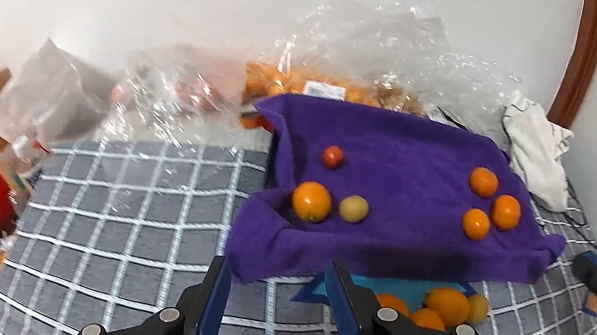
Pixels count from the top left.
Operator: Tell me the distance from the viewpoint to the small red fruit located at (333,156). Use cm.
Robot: 27
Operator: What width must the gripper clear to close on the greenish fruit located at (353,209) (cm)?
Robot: 3
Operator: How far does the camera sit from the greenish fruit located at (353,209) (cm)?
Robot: 23
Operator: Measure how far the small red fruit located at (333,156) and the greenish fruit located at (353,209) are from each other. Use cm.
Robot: 7
